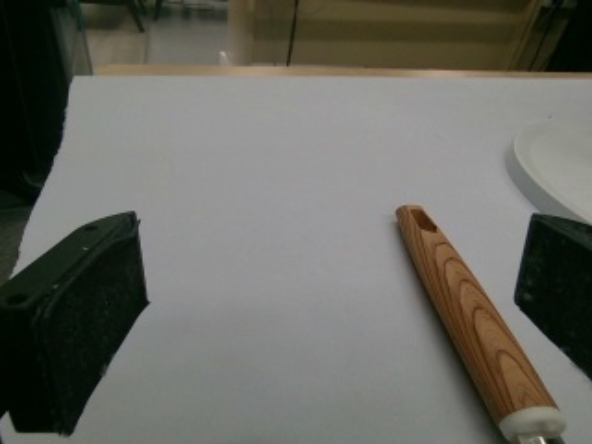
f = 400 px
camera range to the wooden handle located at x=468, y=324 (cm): 15.3
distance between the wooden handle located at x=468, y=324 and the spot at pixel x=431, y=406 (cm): 3.3
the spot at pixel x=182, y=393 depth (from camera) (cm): 13.9
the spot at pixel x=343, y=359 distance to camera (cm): 15.5
